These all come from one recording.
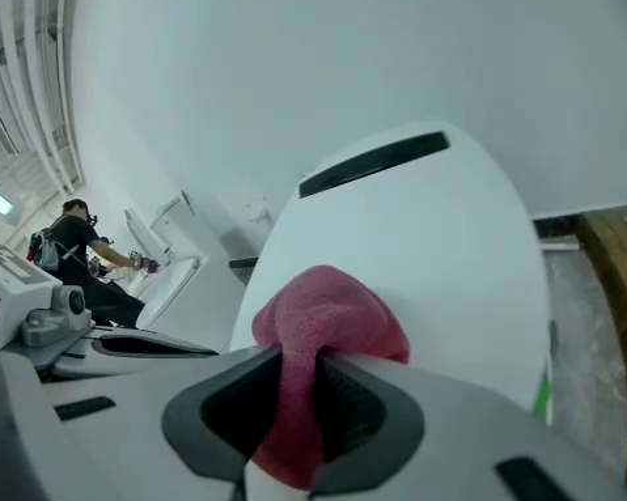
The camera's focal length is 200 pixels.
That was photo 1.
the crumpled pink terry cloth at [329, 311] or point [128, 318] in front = the crumpled pink terry cloth at [329, 311]
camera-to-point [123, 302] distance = 1010 millimeters
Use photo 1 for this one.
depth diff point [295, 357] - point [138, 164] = -1052 millimeters
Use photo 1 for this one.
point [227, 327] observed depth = 964 millimeters
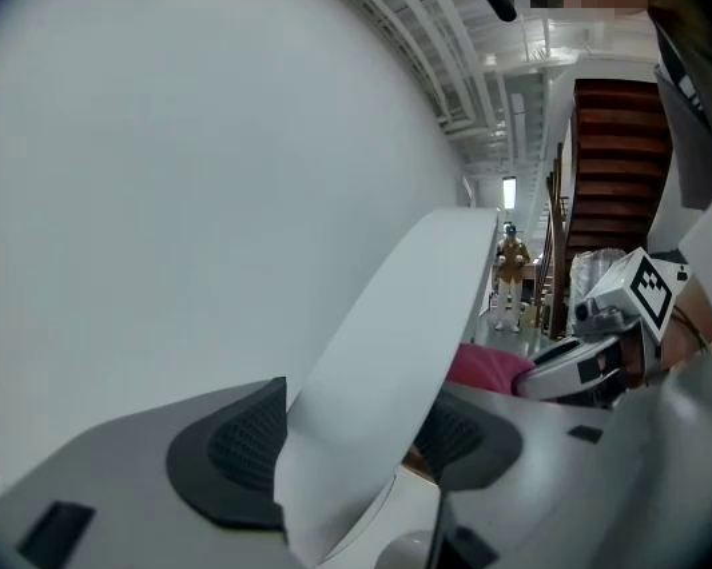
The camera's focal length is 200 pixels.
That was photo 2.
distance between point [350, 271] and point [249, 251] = 341 millimeters
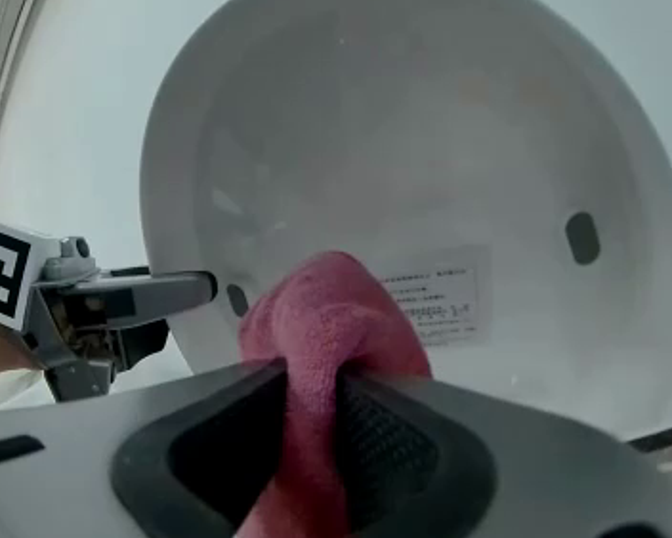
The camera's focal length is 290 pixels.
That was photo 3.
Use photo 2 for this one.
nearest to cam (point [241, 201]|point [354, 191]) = point [241, 201]
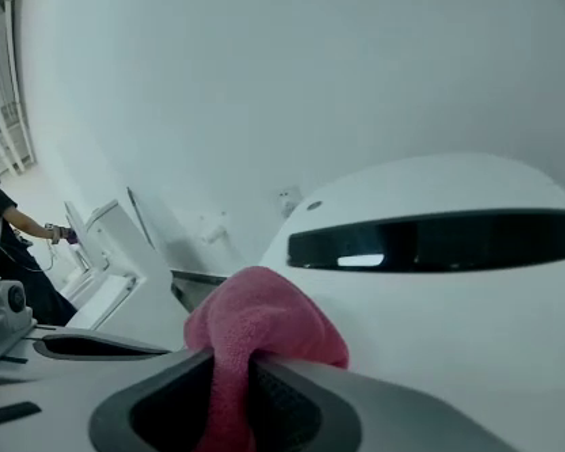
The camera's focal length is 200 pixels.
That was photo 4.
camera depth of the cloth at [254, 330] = 93 millimeters
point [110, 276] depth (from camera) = 754 millimeters
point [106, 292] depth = 631 millimeters
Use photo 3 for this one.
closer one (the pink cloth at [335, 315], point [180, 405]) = point [180, 405]
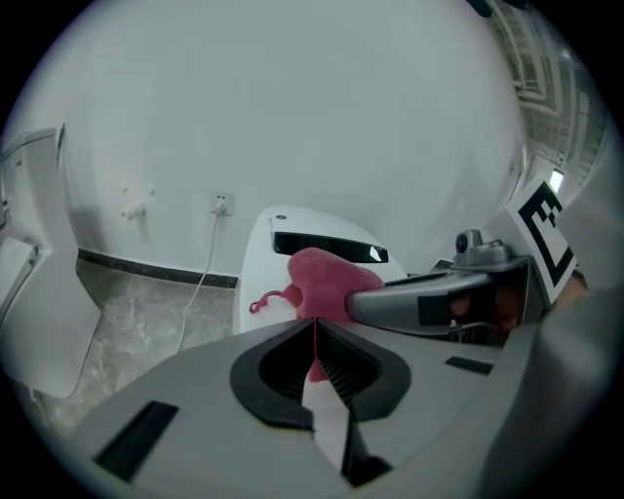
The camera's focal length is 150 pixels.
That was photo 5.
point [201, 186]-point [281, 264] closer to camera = point [281, 264]
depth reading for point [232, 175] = 412 millimeters
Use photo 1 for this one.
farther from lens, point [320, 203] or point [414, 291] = point [320, 203]
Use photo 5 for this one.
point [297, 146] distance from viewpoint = 412 millimeters
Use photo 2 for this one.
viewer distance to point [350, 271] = 675 millimeters
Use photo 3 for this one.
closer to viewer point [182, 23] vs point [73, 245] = point [73, 245]
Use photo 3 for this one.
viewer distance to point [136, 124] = 715 millimeters
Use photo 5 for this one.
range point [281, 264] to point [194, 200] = 451 millimeters
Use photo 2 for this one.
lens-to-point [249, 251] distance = 417 millimeters
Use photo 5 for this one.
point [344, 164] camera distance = 475 millimeters
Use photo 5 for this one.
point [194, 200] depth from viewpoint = 413 millimeters
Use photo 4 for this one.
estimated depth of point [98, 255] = 959 millimeters
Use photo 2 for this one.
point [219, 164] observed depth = 345 millimeters
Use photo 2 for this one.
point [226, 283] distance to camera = 382 millimeters
